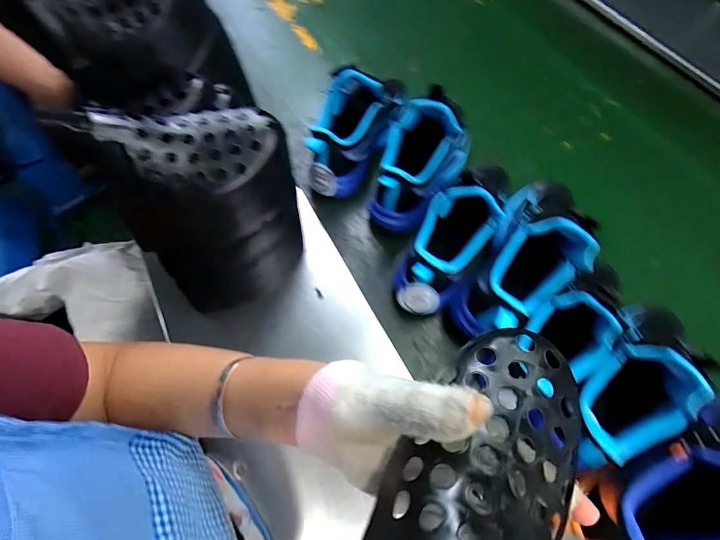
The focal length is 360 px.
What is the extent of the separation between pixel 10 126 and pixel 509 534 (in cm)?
153.1

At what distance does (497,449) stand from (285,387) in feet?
0.423

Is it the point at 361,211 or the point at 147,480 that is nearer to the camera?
the point at 147,480

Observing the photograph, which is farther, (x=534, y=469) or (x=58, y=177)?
(x=58, y=177)

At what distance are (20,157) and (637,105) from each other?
64.81 inches

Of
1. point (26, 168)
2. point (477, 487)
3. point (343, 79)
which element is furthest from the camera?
point (26, 168)

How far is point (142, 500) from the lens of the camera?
20.6 cm

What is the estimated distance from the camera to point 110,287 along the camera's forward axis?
609 millimetres

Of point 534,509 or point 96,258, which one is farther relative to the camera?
point 96,258

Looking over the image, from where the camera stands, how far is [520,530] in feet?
0.444

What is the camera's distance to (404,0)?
86.3cm

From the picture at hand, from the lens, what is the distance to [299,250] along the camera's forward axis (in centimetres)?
46.1

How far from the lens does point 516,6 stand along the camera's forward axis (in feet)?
2.767

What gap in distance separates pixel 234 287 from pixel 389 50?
79.2 cm

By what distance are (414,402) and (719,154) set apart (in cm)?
82.5

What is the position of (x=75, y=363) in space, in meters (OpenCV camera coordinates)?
(-0.202, 0.066, 0.256)

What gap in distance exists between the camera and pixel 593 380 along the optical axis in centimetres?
35.8

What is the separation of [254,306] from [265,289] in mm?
26

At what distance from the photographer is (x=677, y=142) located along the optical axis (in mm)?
651

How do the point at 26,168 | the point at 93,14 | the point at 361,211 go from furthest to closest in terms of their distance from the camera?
the point at 26,168
the point at 361,211
the point at 93,14

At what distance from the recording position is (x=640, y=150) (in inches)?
25.47

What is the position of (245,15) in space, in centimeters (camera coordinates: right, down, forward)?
(-25.7, -57.0, 80.7)

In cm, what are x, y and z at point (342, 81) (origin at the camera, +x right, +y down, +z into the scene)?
(-2.4, -25.3, 48.4)
